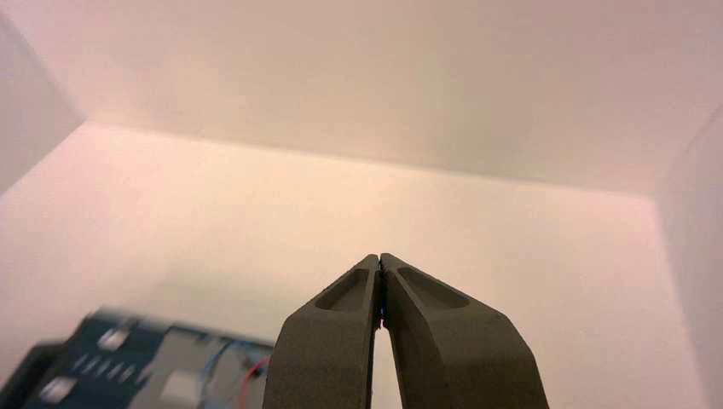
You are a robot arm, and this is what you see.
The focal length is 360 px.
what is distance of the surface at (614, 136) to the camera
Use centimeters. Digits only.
51.5
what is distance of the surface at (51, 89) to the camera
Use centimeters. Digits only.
73.1
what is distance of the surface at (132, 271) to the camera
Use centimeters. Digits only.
55.4
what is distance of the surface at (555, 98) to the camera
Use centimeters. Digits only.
49.2
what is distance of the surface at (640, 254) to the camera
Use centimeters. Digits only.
51.5
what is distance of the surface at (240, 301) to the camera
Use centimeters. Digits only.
51.1
